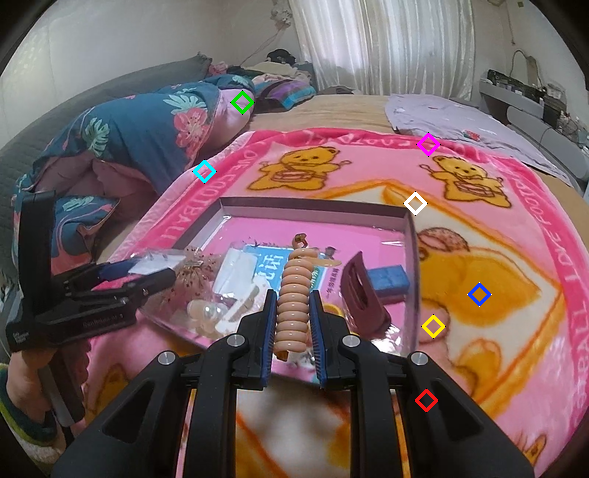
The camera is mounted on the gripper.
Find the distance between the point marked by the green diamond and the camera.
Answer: roughly 839 mm
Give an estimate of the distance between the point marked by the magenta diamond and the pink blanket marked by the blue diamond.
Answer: roughly 439 mm
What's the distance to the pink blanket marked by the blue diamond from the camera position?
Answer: roughly 189 mm
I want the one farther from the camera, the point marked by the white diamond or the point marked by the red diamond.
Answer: the point marked by the white diamond
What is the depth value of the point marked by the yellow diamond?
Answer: roughly 185 mm
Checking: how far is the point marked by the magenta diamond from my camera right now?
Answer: roughly 467 mm
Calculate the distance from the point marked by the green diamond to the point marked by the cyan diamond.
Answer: roughly 529 mm
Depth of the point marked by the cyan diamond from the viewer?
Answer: roughly 530 mm
